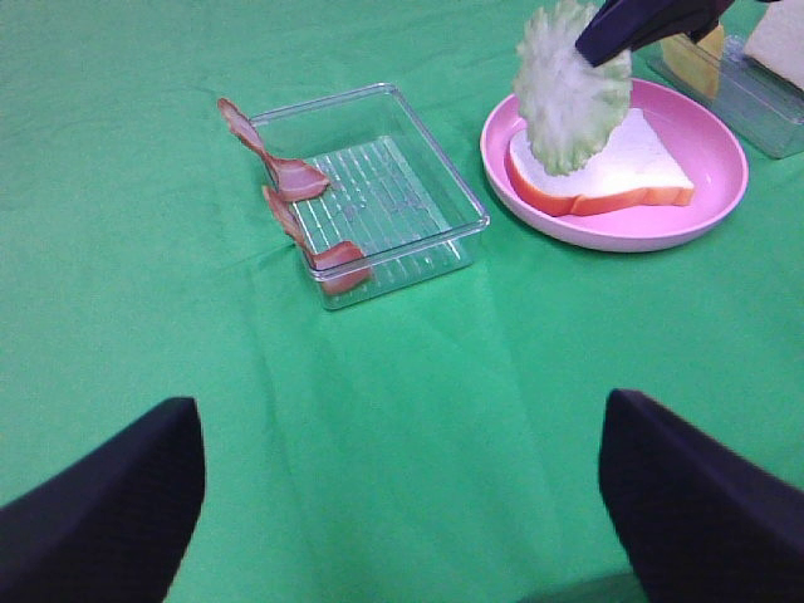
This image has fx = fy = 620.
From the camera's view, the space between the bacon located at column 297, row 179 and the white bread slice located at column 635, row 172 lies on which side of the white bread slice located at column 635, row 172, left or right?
Left.
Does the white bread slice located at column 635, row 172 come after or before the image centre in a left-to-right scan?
After.
